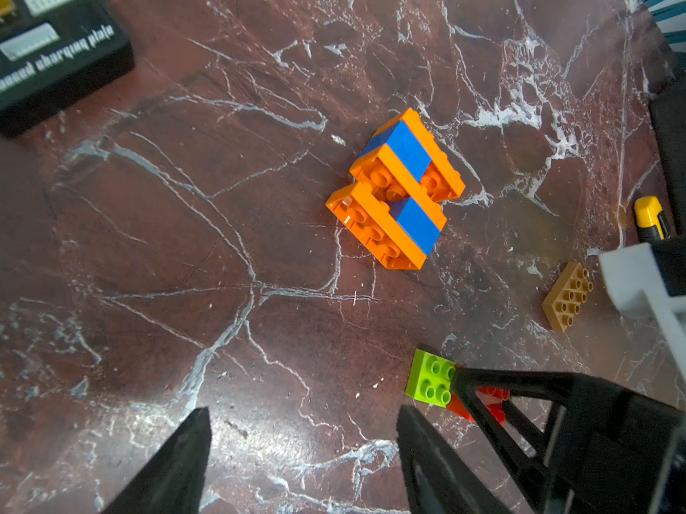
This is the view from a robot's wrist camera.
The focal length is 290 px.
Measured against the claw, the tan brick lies right.
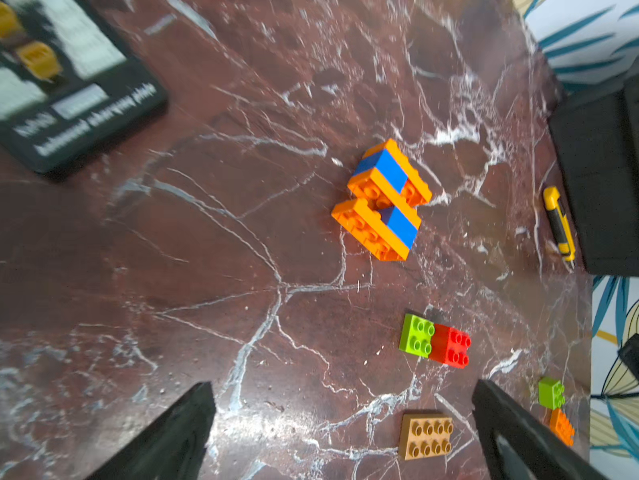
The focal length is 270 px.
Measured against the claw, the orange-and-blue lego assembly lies right.
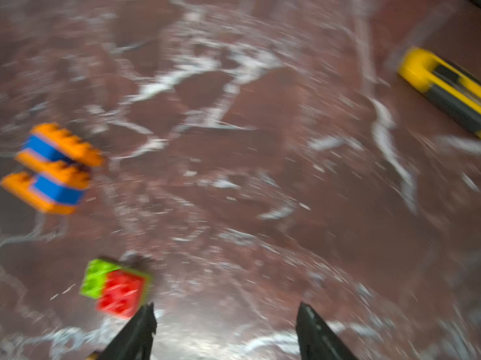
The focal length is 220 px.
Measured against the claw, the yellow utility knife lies right.
